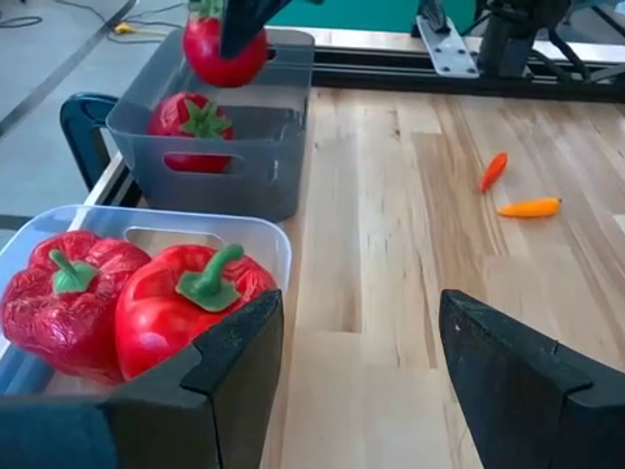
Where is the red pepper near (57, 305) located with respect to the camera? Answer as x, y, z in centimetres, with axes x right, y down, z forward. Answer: (-12.3, 3.1, 19.0)
